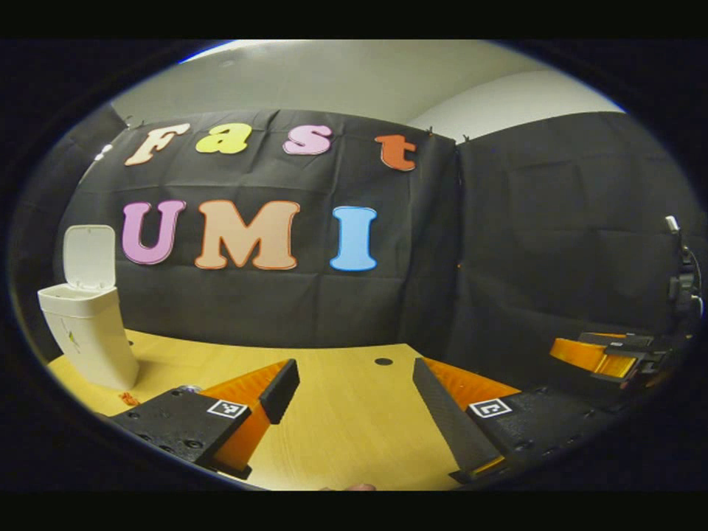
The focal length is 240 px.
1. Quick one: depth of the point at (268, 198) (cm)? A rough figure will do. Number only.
72
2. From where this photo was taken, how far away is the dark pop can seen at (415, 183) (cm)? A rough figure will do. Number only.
Not visible.
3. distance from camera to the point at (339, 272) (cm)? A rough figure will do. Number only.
79
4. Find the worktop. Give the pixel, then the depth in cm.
(344, 428), 36cm
